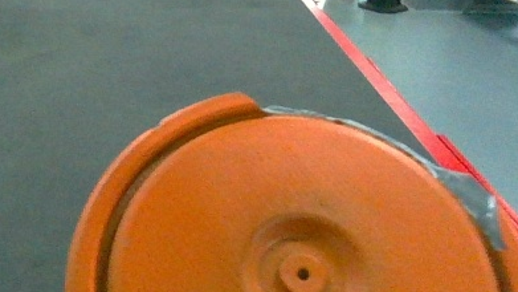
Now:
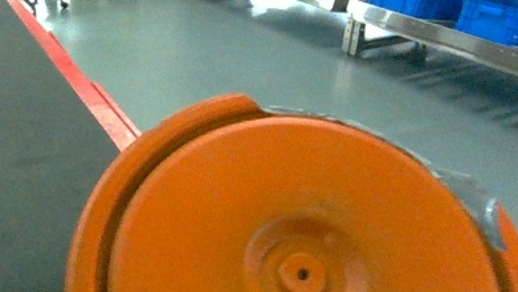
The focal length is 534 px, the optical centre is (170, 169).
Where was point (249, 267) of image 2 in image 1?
moved
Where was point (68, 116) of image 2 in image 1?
hidden
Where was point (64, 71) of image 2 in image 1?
[392, 107]
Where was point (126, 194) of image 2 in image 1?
moved
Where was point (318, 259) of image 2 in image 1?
moved
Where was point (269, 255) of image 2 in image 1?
moved
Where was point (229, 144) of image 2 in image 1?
moved
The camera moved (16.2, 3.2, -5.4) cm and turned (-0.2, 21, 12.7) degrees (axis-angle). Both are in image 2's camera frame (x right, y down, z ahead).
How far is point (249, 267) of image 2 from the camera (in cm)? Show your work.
Match in image 1: it moved, so can't triangulate
Depth ≈ 7.0 cm
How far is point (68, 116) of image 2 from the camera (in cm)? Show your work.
Match in image 1: hidden, so can't triangulate
Depth ≈ 67.0 cm
